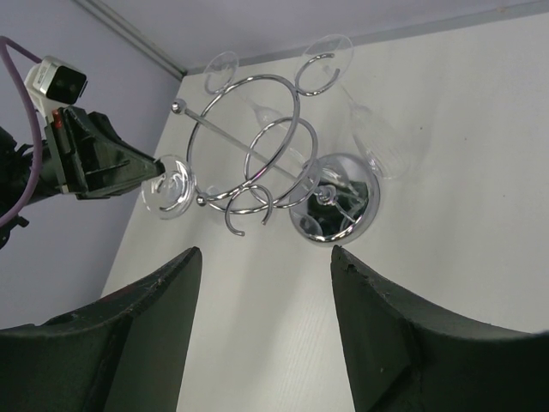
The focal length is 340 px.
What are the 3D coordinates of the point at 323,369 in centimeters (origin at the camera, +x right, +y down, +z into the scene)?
(6.7, 21.7, 45.2)

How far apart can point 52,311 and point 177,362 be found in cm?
84.3

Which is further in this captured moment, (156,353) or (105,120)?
(105,120)

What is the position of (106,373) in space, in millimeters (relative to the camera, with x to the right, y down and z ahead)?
(-32, 31, 63)

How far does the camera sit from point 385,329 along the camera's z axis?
80 millimetres

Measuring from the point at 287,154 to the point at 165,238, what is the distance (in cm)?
33.8

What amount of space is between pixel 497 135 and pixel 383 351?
0.438 metres

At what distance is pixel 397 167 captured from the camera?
1.576 feet

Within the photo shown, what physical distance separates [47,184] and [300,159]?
1.216ft

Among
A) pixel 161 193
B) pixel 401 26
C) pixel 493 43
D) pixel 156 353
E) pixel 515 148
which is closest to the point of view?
pixel 156 353

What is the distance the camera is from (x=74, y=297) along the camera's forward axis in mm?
828

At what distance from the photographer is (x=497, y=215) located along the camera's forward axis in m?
0.389

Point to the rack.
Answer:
(265,210)

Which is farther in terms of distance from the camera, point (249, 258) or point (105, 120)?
point (249, 258)

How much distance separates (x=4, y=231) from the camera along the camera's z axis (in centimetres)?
37.4

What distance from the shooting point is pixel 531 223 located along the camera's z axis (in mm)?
369

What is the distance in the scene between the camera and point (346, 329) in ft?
0.392

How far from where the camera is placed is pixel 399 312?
0.080 m
